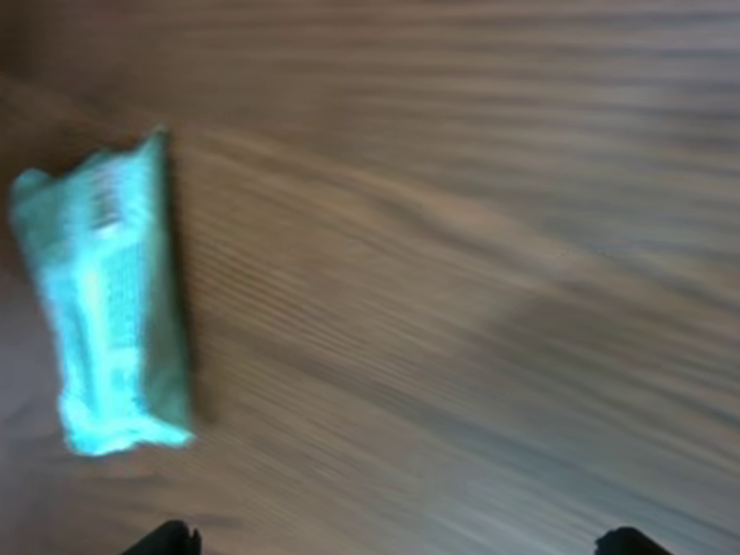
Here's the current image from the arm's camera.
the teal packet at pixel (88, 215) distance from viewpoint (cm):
24.2
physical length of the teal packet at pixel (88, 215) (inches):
4.8
